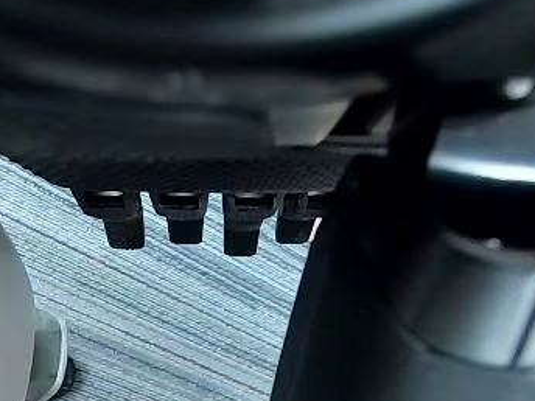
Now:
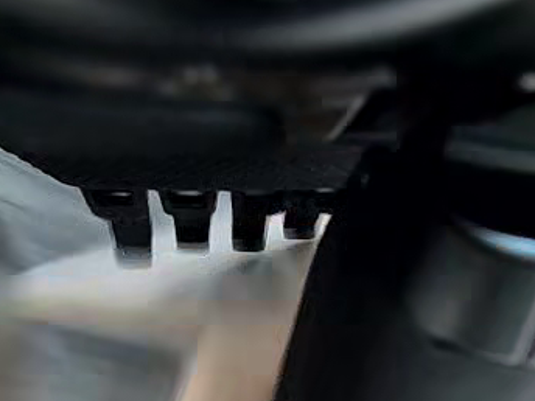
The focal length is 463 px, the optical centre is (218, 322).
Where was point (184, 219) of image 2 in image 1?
on the gripper
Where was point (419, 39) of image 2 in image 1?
on the gripper
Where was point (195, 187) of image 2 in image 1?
on the gripper
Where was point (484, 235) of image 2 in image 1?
on the gripper
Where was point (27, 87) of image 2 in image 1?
on the gripper
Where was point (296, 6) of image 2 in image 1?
on the gripper
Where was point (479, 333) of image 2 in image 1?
on the gripper
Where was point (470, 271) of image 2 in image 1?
on the gripper
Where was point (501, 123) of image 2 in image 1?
on the gripper
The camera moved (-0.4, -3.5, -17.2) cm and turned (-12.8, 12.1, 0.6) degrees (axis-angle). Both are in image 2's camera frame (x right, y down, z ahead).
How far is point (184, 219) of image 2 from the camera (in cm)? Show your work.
In image 1: it moves with the camera, so can't triangulate
Estimated depth ≈ 15.2 cm
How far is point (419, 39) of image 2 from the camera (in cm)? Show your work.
In image 1: it moves with the camera, so can't triangulate
Estimated depth ≈ 4.3 cm
